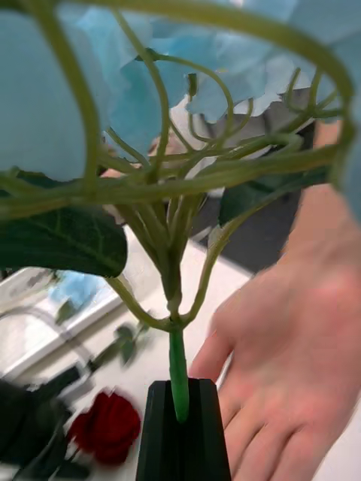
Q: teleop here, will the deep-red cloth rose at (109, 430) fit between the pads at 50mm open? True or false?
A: false
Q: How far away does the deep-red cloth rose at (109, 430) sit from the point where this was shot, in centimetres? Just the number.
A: 41.3
